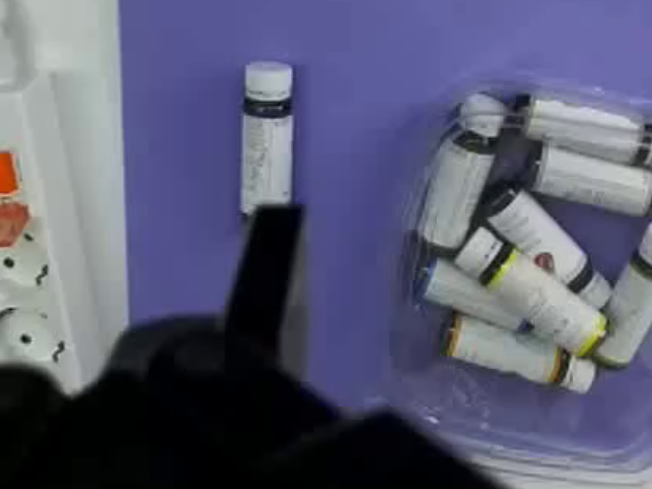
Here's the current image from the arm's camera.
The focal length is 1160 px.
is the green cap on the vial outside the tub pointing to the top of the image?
It does point to the top, but the cap is white, not green.

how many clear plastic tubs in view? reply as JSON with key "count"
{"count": 1}

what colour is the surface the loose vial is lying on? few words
Purple

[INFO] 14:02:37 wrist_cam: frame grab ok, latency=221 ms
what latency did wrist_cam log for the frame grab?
The logged latency was 221 ms.

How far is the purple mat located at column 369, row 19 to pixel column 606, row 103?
Close to 12.0 centimetres.

